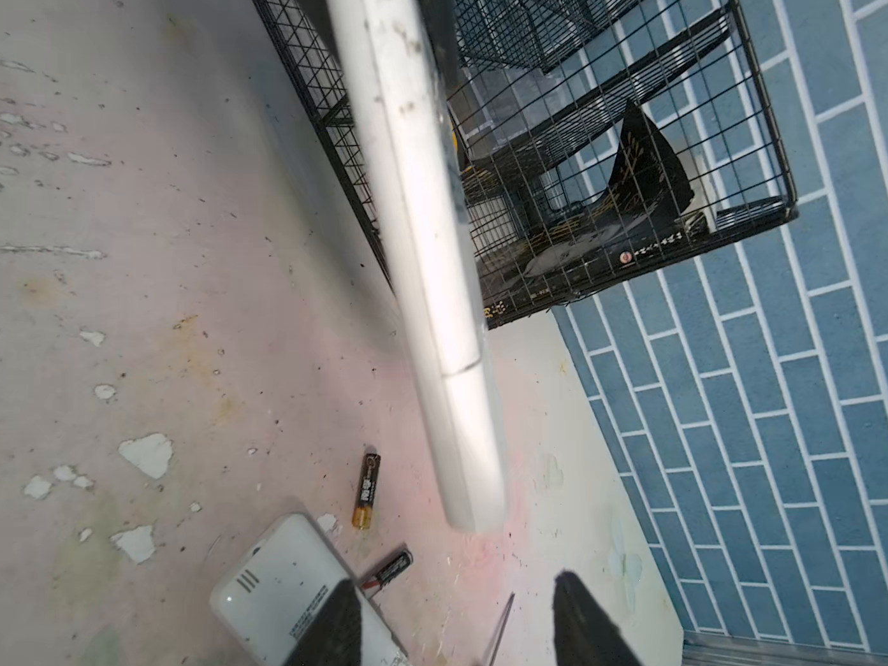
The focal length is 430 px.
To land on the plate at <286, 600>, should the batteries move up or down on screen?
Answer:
down
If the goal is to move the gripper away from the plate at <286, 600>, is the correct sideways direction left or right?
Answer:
right
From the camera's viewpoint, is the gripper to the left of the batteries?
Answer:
no
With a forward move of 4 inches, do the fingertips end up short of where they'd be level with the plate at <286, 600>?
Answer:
no
